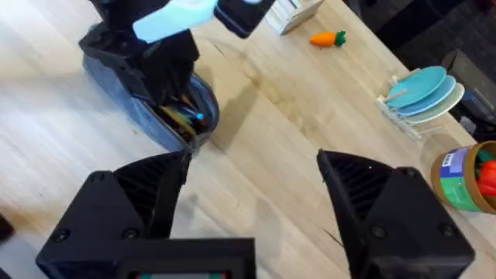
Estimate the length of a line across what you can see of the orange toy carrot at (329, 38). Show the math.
Actual size ≈ 7.6 cm
Opposite edges: (310, 38), (345, 38)
Size in pixels = 345 − 310 = 35 px
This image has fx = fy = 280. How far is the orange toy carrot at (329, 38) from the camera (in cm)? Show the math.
Depth = focal length × actual size / size in pixels = 280 × 7.6 / 35 = 60.8 cm
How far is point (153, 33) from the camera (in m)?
0.234
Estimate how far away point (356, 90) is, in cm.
60.6
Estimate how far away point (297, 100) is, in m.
0.554
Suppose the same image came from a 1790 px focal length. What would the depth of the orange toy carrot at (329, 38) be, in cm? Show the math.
Depth = focal length × actual size / size in pixels = 1790 × 7.6 / 35 = 388.7 cm
